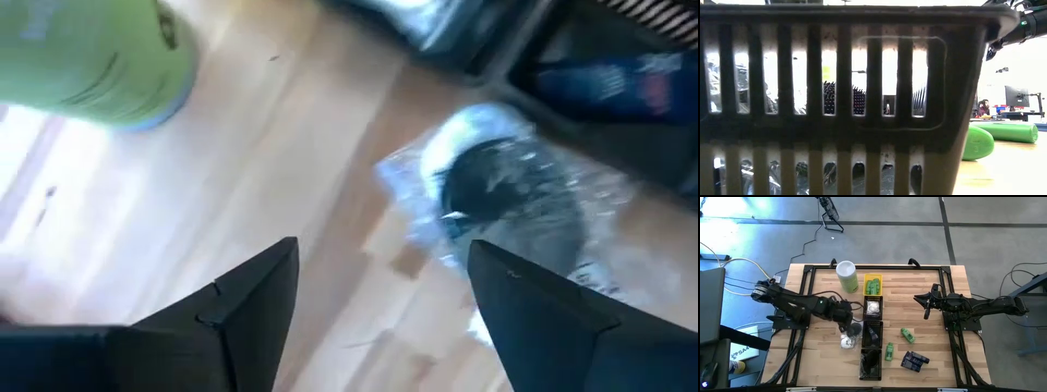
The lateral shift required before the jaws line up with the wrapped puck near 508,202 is 87 millimeters to the right.
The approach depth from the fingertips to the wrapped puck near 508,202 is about 110 millimeters.
